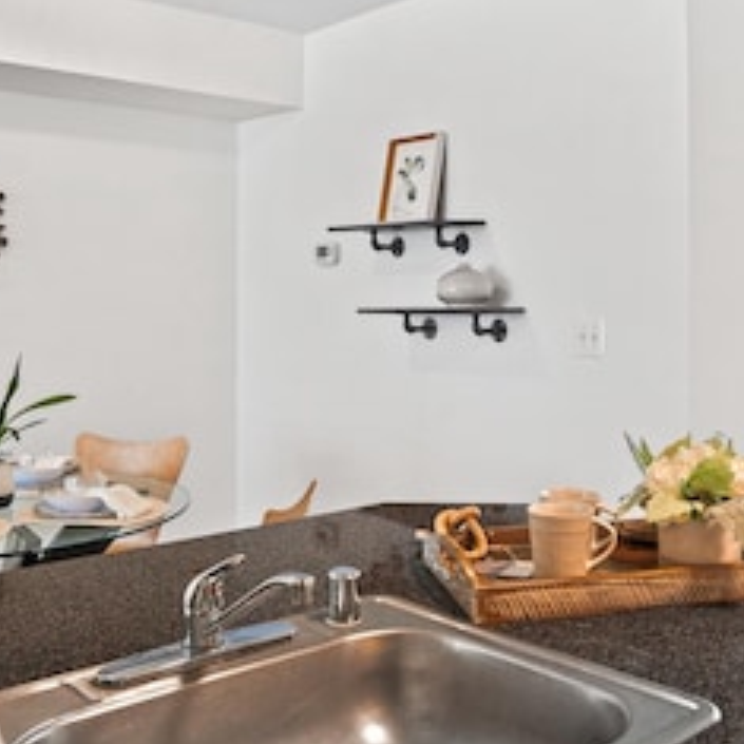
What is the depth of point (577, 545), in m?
1.422
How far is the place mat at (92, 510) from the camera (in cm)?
258.4
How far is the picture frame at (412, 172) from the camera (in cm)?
349.0
